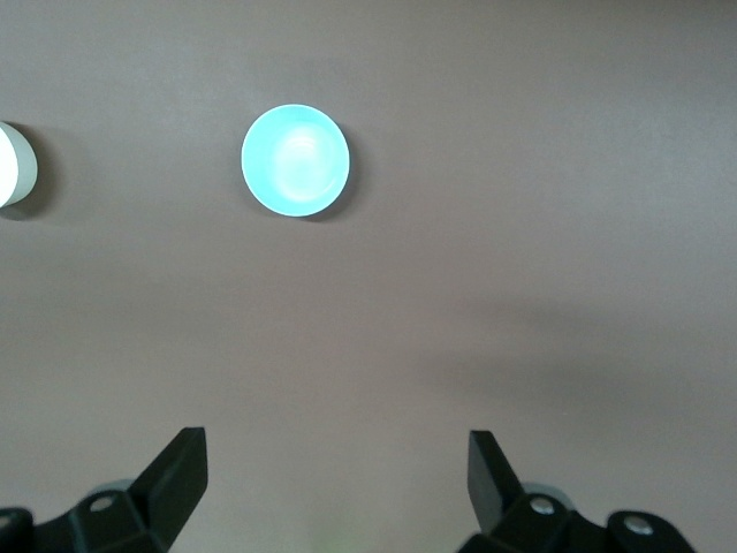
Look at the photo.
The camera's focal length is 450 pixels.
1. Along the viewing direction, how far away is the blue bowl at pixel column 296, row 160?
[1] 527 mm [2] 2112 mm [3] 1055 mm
[1] 527 mm
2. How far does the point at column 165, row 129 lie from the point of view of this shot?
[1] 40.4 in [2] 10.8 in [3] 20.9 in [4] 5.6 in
[3] 20.9 in
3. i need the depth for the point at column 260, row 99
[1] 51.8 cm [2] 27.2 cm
[1] 51.8 cm
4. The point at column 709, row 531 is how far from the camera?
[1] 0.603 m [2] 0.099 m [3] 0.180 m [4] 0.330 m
[1] 0.603 m
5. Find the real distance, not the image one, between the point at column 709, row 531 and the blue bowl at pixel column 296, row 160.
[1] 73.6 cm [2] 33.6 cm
[1] 73.6 cm
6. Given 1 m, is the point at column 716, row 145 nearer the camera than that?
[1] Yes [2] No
[1] Yes
